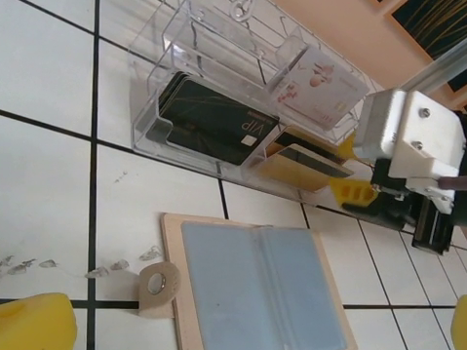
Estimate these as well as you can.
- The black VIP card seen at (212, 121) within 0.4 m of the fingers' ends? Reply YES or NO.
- YES
